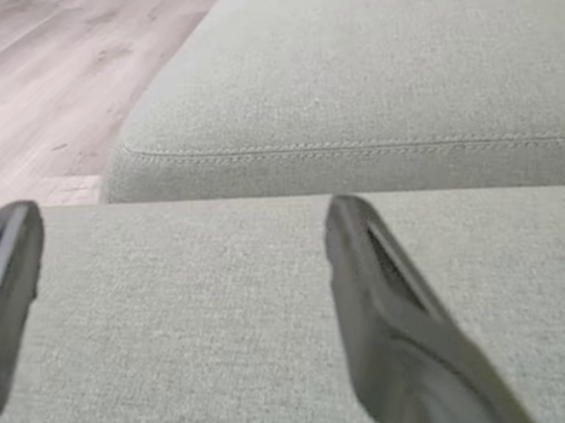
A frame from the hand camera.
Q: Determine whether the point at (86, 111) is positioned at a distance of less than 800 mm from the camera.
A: nope
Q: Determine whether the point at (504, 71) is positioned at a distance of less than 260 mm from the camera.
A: nope
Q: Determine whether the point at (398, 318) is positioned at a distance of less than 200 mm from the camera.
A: yep
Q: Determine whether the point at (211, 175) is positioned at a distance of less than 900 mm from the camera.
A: yep
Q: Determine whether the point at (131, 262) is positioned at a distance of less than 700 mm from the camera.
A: yep
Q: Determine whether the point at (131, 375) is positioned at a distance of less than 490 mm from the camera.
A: yep
